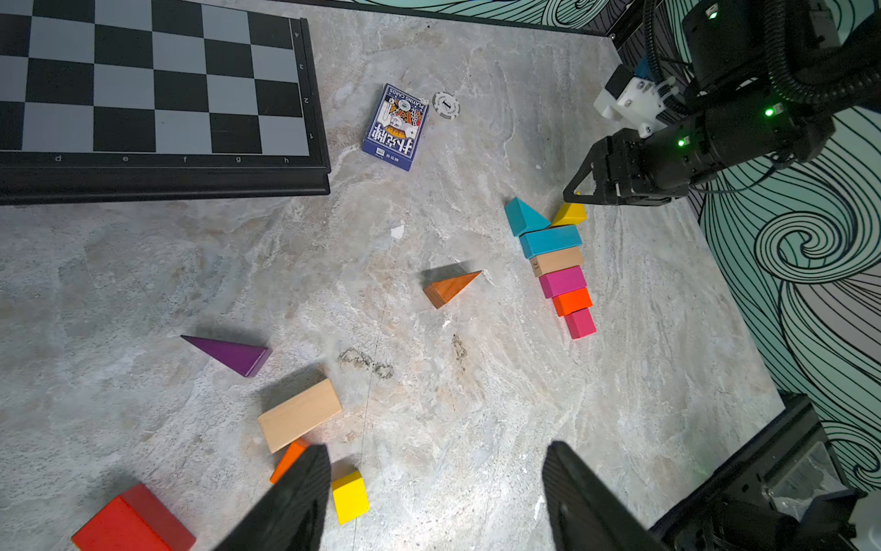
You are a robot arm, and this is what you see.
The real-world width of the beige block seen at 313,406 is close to 2.8 cm.
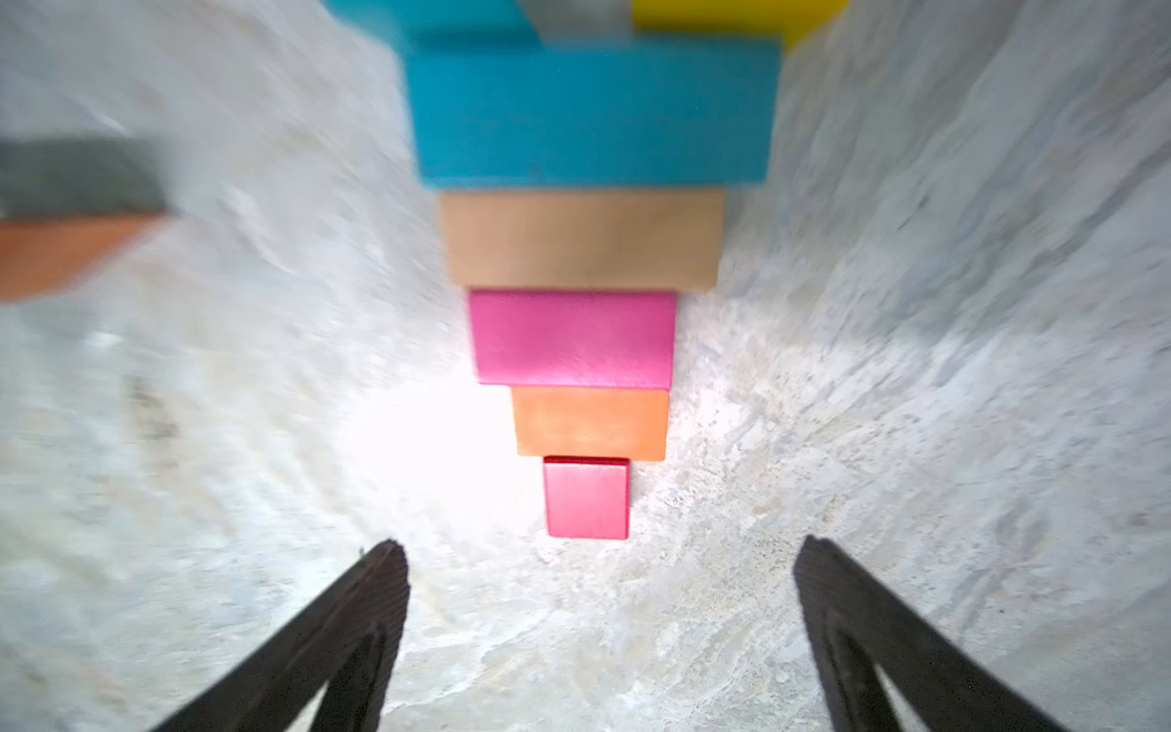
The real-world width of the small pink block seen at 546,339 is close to 2.5 cm.
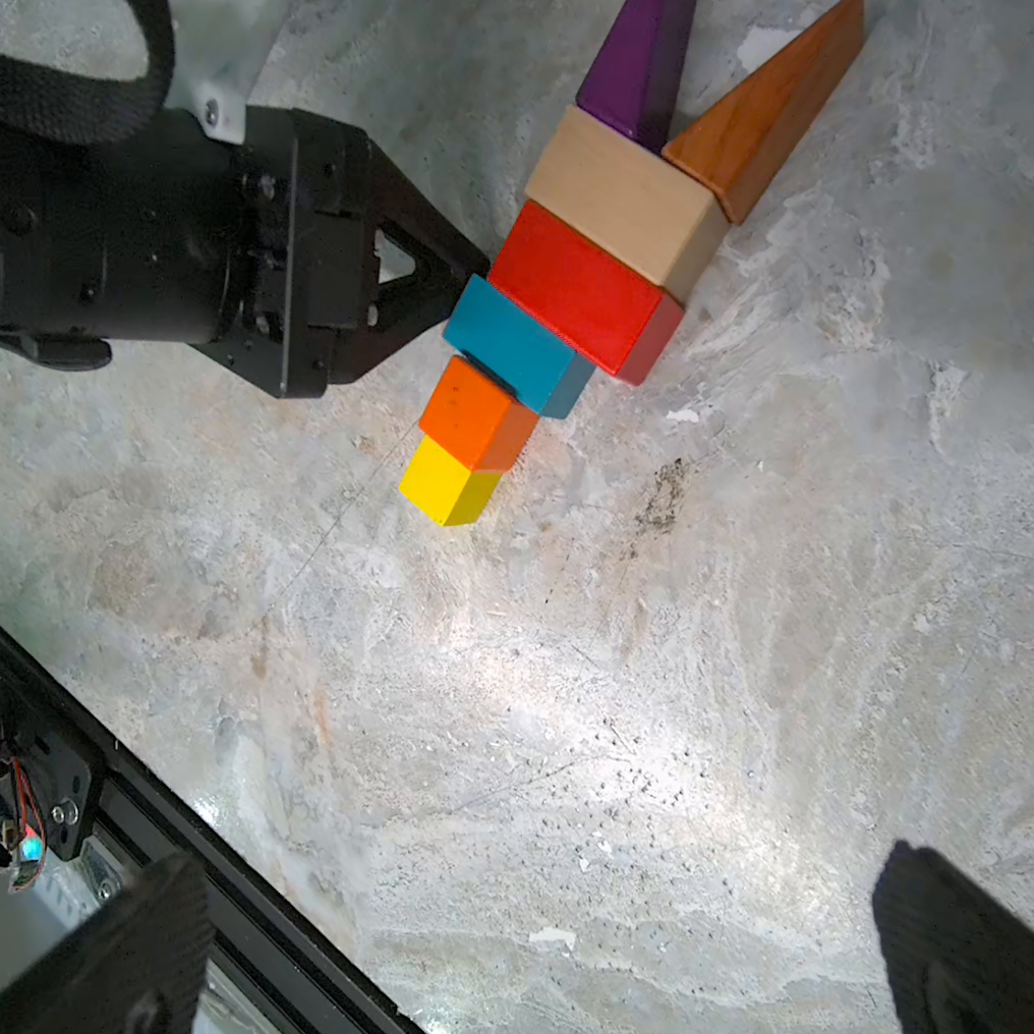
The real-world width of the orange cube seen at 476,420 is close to 3.8 cm.
